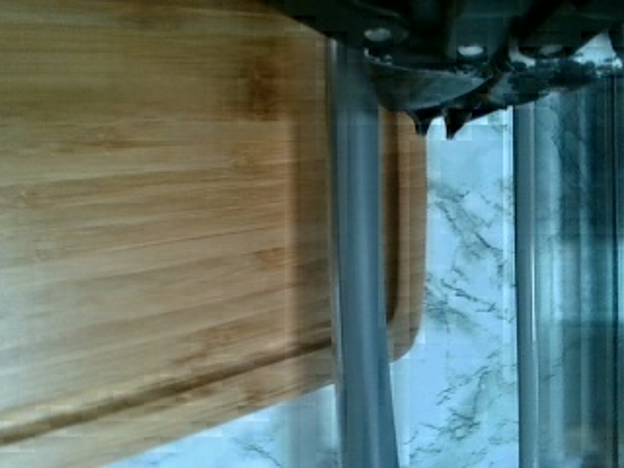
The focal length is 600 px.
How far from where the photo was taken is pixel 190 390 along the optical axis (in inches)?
7.63

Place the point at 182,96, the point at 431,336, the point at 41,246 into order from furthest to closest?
the point at 431,336 → the point at 182,96 → the point at 41,246

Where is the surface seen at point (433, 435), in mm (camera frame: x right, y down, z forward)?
(57, 94, 280)

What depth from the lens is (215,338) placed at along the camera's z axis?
19.8 centimetres

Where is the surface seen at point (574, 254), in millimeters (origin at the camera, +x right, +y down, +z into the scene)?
(142, 11, 322)

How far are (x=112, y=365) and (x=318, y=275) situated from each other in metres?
0.08

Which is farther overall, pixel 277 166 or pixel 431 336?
pixel 431 336

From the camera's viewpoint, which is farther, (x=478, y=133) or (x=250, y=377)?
(x=478, y=133)

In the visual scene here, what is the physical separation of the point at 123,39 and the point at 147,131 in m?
0.03

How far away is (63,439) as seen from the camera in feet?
0.57

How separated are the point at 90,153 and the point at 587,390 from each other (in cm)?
27.9

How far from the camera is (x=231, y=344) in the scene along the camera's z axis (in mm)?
201

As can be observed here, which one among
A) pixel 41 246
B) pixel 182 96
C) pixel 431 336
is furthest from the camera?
pixel 431 336

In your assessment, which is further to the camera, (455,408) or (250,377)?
(455,408)

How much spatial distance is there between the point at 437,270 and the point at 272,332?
0.338ft

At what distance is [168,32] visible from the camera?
0.19 metres

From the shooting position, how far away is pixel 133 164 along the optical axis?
18.2 cm

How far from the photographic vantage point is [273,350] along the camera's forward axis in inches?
8.28

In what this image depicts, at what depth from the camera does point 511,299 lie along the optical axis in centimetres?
31.0

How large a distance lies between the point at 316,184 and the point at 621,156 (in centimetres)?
18.8

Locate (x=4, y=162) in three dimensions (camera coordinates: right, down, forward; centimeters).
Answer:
(-8.2, -1.9, 16.4)

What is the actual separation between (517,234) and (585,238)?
43 millimetres

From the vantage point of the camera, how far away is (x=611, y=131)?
1.040ft
